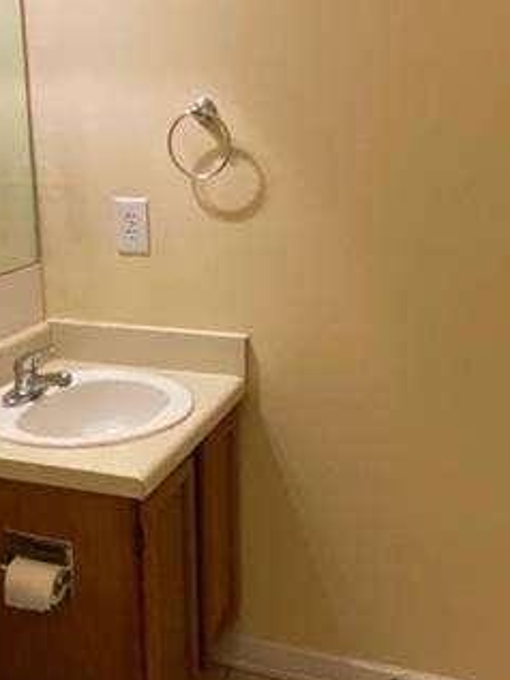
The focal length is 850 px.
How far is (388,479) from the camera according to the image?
1.95 metres

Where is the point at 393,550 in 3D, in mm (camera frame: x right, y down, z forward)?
(311, 479, 1988)

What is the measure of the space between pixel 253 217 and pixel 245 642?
1068 mm

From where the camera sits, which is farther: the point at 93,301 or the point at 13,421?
the point at 93,301

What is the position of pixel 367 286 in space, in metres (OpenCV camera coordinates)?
(0.24, -0.12, 1.84)

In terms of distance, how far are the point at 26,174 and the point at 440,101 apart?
3.12ft

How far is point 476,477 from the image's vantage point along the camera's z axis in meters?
1.89

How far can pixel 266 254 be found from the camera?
1.89 meters

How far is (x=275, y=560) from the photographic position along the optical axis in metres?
2.08

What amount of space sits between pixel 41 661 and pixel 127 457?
18.8 inches

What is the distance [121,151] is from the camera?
192 cm

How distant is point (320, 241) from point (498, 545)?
77cm

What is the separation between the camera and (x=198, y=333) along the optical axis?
1.97 meters

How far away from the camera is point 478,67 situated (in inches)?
65.8

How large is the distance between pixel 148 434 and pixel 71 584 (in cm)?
31

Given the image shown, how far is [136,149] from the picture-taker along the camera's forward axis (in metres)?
1.91

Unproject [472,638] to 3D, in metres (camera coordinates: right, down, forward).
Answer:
(0.49, 0.67, 1.99)

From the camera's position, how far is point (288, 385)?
77.0 inches

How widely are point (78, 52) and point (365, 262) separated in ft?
2.63
